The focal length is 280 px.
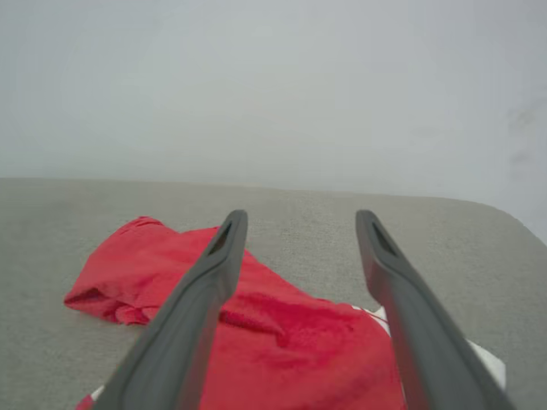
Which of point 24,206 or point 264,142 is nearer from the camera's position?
point 24,206

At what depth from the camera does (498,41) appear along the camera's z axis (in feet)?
1.461

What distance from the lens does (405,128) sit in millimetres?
545

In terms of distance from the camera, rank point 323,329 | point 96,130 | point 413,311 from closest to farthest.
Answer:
point 413,311 < point 323,329 < point 96,130

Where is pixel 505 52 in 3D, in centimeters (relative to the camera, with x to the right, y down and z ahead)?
(41.5, -27.5, 45.2)

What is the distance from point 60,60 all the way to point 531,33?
35.34 inches

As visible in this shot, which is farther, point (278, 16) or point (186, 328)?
point (278, 16)

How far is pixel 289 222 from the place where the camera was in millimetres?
380

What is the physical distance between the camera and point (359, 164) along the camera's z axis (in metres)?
0.600

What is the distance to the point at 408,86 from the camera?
506mm

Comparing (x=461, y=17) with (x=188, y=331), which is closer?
(x=188, y=331)

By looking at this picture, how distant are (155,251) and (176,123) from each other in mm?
419

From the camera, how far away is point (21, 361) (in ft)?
0.767

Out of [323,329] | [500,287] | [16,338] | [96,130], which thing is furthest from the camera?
[96,130]

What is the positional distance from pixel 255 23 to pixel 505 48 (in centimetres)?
45.0

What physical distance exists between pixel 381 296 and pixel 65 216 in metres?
0.459

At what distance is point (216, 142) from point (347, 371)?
53.5 centimetres

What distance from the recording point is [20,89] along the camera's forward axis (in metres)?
0.630

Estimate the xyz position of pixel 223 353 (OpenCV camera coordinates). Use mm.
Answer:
(-33, 100, 190)

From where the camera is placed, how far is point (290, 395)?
0.169 m

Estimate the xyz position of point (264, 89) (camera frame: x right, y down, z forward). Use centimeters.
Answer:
(-1.8, -22.8, 54.9)

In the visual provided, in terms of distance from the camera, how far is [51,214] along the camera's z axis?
41.5 centimetres

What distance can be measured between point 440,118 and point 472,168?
0.470 feet
